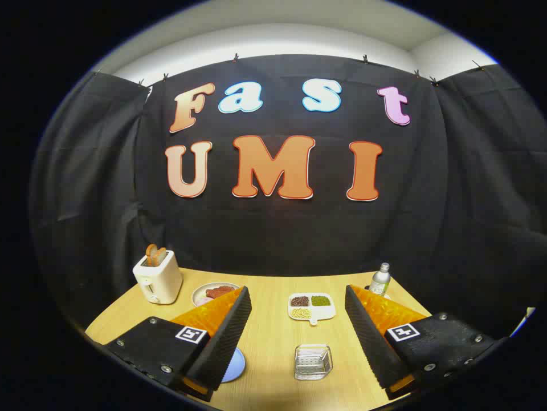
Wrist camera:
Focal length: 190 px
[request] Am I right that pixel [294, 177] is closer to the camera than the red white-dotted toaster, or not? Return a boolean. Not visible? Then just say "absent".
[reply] absent
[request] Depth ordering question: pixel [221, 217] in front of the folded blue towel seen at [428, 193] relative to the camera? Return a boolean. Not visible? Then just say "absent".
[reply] absent
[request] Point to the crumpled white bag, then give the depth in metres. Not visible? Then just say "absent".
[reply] absent
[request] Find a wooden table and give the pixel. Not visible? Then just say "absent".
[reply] [270, 337]
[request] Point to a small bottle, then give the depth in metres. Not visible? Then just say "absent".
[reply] [379, 279], 0.437 m
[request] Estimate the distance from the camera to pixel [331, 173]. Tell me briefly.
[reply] Estimated at 0.790 m.
